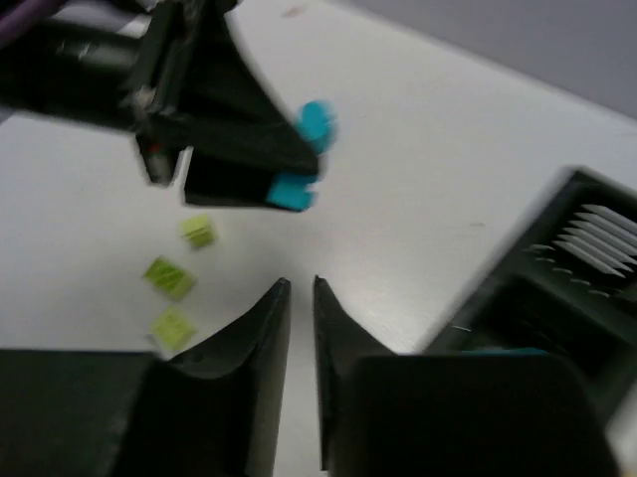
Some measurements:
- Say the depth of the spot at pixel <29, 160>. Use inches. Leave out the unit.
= 23.1
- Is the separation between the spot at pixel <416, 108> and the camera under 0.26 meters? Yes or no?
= no
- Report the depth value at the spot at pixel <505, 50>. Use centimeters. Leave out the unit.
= 49.7
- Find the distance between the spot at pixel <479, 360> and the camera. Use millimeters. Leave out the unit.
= 35
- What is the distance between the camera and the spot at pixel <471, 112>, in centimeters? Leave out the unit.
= 48.9
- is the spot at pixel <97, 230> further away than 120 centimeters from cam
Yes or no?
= no
